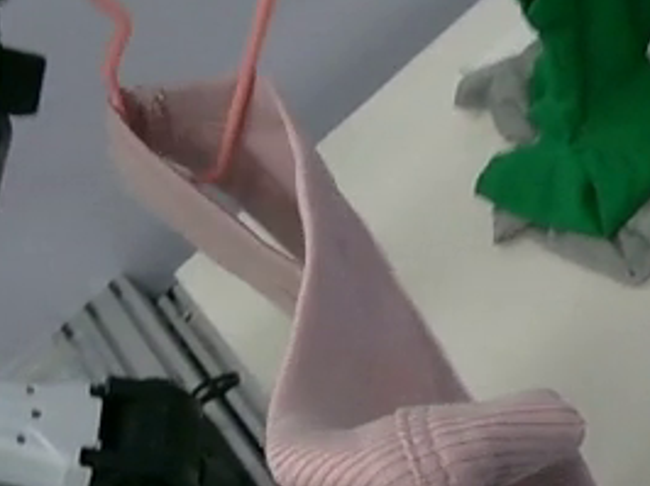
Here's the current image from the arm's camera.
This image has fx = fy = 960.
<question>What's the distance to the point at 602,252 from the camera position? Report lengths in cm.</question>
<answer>68 centimetres</answer>
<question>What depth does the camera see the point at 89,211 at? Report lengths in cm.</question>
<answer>90 centimetres</answer>
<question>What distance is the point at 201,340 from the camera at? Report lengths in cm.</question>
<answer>85 centimetres</answer>
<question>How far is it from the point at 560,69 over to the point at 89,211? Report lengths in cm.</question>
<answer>45 centimetres</answer>
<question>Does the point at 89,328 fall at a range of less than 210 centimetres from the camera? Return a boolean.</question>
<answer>true</answer>
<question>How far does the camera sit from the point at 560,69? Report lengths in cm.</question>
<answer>66 centimetres</answer>
